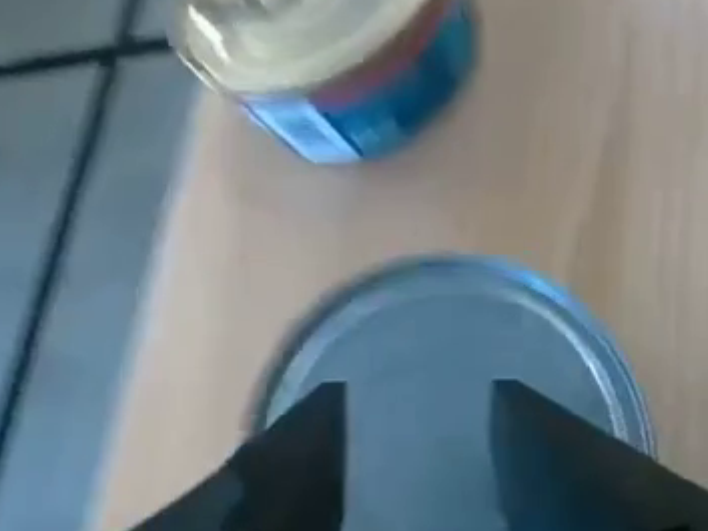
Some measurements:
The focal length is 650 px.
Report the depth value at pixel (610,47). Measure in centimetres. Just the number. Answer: 34.2
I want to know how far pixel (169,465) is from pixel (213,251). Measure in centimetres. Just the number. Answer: 12.9
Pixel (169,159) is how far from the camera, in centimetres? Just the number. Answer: 178.6
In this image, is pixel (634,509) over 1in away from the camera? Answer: yes
